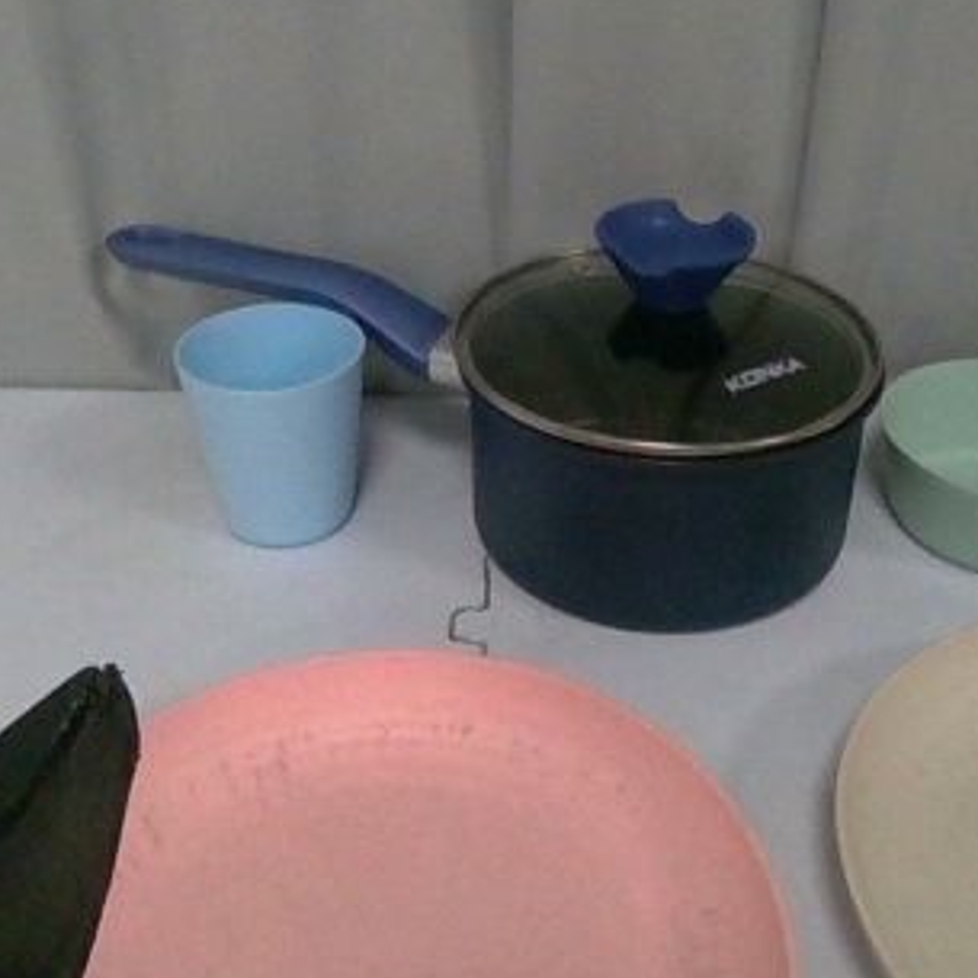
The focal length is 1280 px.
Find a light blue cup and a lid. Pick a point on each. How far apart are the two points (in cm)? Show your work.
Light blue cup: at (274, 469), depth ≈ 51.9 cm
Lid: at (774, 367), depth ≈ 48.7 cm
Difference in the image plane ≈ 20.0 cm
Depth difference = 51.9 - 48.7 = 3.2 cm
Distance = √(difference in the image plane² + depth difference²) = √(20.0² + 3.2²) = 20.3 cm
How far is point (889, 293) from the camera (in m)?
0.60
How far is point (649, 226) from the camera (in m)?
0.49
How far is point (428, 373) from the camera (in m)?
0.55
